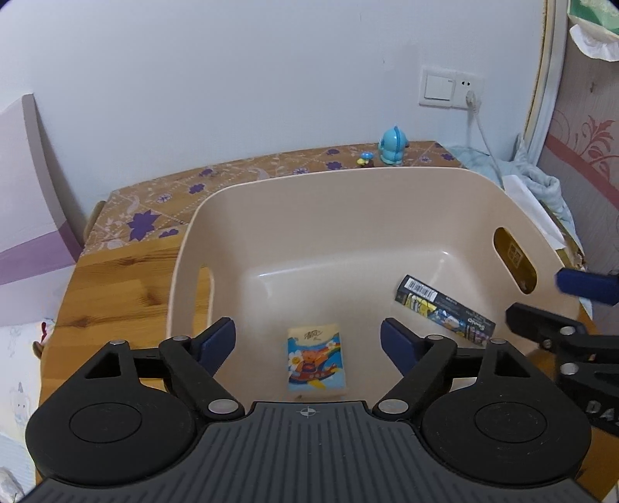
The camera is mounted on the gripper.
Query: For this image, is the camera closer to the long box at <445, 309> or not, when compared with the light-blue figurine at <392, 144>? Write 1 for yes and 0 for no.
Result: 1
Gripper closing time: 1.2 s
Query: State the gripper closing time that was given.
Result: The gripper closing time is 1.2 s.
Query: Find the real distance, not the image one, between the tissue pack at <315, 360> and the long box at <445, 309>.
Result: It's about 135 millimetres.
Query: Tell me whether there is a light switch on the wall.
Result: Yes, there is.
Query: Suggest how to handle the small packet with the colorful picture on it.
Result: Grip it gently by its sides.
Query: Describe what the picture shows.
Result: A black gripper is held over a beige tub on a wooden table, with two small packages inside the tub and a light-blue figurine behind it.
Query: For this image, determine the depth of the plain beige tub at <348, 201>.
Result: Close to 283 millimetres.
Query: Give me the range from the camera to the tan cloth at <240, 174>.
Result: It's 497 millimetres away.
